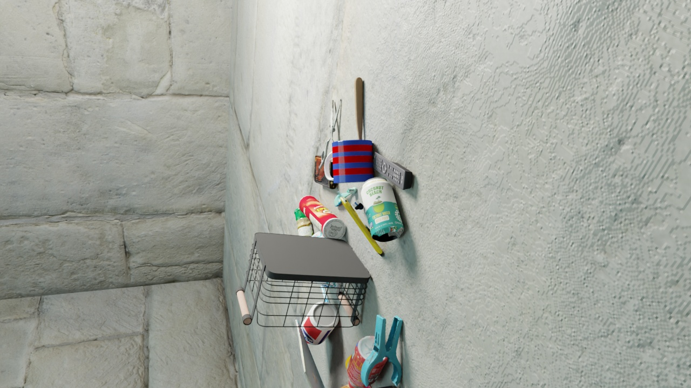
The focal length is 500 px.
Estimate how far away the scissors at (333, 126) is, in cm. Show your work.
Opposite edges: (335, 102), (319, 169)
Physical size parallel to the image plane ≈ 15.5 cm
Size in the image = √((335 − 319)² + (169 − 102)²) = 69 px
Distance = focal length × physical size ÷ size in the image = 500 × 15.5 ÷ 69 = 112.3 cm
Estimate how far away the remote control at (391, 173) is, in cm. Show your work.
Opposite edges: (373, 160), (412, 184)
Physical size parallel to the image plane ≈ 7.7 cm
Size in the image = √((412 − 373)² + (184 − 160)²) = 46 px
Distance = focal length × physical size ÷ size in the image = 500 × 7.7 ÷ 46 = 83.7 cm
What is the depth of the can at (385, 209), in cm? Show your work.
Opposite edges: (372, 178), (390, 241)
Physical size parallel to the image plane ≈ 11.0 cm
Size in the image = √((390 − 372)² + (241 − 178)²) = 66 px
Distance = focal length × physical size ÷ size in the image = 500 × 11.0 ÷ 66 = 83.3 cm
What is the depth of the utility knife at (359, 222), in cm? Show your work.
Opposite edges: (347, 192), (382, 256)
Physical size parallel to the image plane ≈ 12.8 cm
Size in the image = √((382 − 347)² + (256 − 192)²) = 73 px
Distance = focal length × physical size ÷ size in the image = 500 × 12.8 ÷ 73 = 87.7 cm
